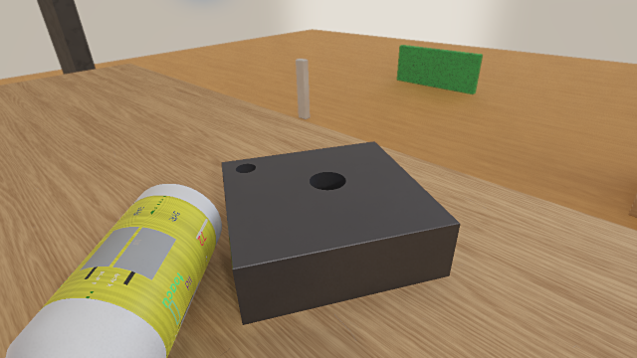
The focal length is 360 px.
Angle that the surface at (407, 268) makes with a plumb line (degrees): 0°
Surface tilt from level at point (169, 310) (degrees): 75°
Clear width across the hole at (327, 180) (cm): 2.9 cm
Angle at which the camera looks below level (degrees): 29°
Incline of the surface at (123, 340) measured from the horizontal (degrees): 49°
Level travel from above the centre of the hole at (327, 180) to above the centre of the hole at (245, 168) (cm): 7.2 cm
